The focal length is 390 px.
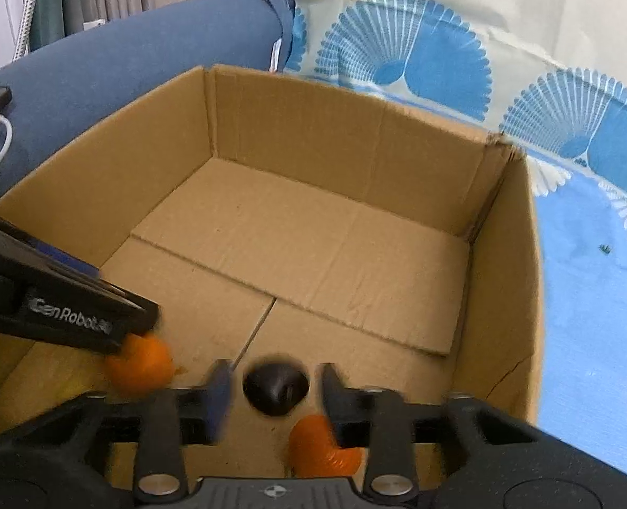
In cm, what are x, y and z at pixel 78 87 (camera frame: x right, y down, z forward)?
(-19.5, -14.7, 27.2)

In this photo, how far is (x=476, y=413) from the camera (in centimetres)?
8.0

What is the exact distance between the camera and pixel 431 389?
23.4 cm

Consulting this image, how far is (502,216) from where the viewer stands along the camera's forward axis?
0.26 m

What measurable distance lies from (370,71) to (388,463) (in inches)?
22.82

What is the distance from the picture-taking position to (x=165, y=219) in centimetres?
31.7

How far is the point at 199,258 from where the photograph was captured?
292 mm

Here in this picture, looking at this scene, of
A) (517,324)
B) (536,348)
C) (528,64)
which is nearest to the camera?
(536,348)

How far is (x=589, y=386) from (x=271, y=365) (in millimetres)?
295

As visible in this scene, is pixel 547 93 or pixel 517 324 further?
pixel 547 93

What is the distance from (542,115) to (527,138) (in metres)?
0.04

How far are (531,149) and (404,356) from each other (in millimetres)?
434

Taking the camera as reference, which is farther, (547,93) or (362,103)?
(547,93)

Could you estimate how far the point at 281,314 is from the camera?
26.7 cm

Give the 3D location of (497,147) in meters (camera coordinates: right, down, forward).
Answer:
(0.140, -0.082, 0.269)

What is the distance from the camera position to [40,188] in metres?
0.20

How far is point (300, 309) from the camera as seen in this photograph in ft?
0.89

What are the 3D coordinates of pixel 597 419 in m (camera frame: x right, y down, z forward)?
(0.238, 0.129, 0.242)

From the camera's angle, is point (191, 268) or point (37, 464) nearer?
point (37, 464)

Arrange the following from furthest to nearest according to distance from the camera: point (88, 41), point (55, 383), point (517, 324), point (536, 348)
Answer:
point (88, 41)
point (55, 383)
point (517, 324)
point (536, 348)

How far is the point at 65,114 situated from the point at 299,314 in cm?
24.3

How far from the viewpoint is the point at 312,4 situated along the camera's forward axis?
508 millimetres

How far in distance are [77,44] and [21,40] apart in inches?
14.11
